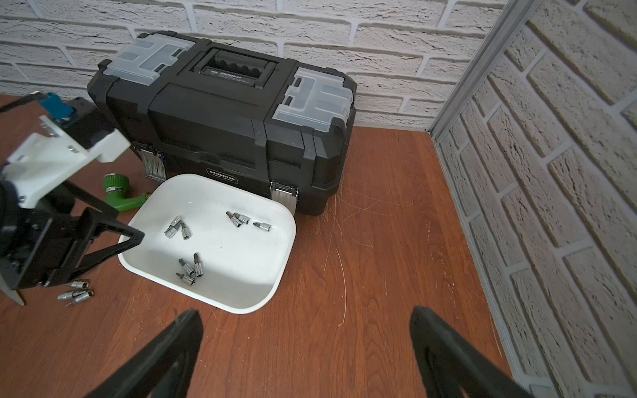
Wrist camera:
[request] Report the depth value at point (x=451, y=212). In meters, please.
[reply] Estimated at 0.460 meters.
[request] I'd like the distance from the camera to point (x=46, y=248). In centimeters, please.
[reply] Approximately 19.1 centimeters.
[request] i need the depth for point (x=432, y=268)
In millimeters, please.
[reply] Close to 398 millimeters.
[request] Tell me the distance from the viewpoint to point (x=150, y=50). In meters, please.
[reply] 0.379 meters from the camera.
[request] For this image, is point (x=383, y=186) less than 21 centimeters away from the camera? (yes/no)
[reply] no
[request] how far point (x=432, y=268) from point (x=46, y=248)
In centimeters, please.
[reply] They're about 49.8 centimeters apart.
